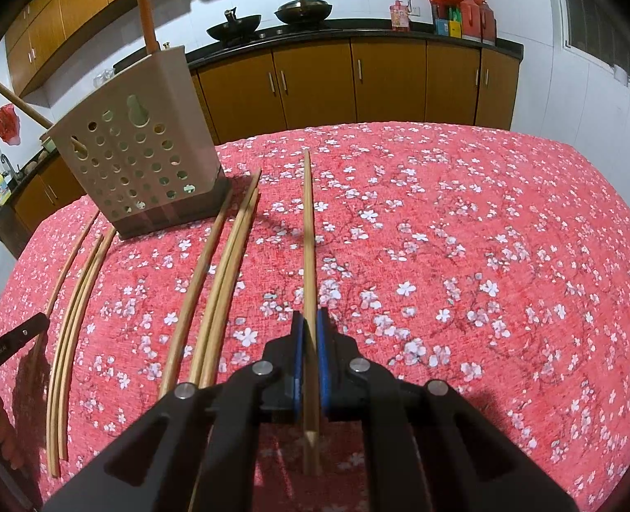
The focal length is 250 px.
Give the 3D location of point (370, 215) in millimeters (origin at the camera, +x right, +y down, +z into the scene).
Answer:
(40, -29, 179)

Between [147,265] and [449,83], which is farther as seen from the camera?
[449,83]

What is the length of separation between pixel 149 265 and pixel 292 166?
0.528ft

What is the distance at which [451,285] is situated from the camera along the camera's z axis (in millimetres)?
133

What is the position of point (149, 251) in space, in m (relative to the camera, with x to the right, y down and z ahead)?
(-0.144, -0.004, 0.187)

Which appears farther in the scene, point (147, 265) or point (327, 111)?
point (327, 111)

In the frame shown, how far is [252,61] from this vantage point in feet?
2.98

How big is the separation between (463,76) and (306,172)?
149.9 centimetres

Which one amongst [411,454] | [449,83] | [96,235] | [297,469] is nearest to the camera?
[411,454]

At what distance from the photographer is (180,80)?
0.13 m

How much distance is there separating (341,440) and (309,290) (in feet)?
0.27

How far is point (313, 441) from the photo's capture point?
90 millimetres

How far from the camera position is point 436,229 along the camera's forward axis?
6.44 inches

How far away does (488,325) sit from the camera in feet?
0.37

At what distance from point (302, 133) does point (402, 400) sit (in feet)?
0.99

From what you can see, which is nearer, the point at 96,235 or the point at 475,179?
the point at 475,179

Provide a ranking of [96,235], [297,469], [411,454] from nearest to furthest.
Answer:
[411,454]
[297,469]
[96,235]

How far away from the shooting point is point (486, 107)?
112.4cm

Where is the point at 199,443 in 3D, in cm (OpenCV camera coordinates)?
(-3.3, 5.5, 5.3)

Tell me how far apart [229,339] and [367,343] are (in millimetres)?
74

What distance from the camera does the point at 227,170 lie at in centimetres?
25.0

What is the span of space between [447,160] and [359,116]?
3.865 feet

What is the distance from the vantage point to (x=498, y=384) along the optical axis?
90mm
